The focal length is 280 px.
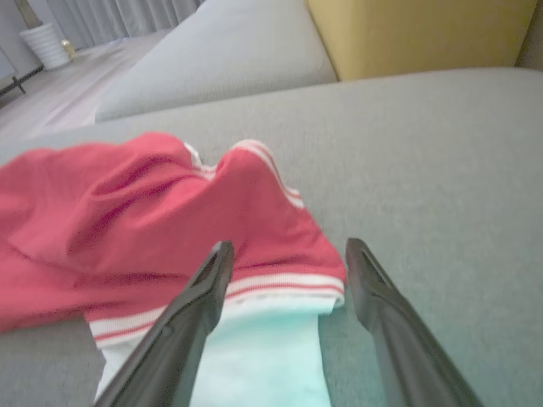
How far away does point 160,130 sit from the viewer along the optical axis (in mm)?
376

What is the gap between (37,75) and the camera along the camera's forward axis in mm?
2922

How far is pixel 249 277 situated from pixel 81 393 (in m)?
0.123

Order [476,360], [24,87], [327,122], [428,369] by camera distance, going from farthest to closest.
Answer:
1. [24,87]
2. [327,122]
3. [476,360]
4. [428,369]

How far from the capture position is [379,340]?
0.238ft

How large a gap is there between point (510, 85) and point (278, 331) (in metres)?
0.414

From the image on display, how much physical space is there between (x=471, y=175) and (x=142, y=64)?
2.701 feet

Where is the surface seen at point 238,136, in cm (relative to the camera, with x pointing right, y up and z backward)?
(-3.6, 7.5, -32.1)

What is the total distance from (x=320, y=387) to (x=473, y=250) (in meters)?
0.131

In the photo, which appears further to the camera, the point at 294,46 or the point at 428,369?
the point at 294,46

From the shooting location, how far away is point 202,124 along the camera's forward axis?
369 mm

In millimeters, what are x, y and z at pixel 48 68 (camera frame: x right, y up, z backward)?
(-2293, 1392, -2987)

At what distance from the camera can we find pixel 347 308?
0.164 m

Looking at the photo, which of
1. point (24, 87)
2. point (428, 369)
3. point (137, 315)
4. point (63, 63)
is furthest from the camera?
point (63, 63)

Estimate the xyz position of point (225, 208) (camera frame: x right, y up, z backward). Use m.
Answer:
(-0.028, -0.003, -0.169)

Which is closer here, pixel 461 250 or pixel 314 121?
pixel 461 250

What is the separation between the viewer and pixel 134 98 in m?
0.633

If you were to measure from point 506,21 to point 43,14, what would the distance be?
4390mm

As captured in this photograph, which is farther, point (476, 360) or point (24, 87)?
point (24, 87)

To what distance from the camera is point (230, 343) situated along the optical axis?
0.156 metres

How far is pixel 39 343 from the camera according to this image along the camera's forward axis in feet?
0.615

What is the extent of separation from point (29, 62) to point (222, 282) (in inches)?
156.95

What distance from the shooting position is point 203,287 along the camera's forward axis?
0.083 meters
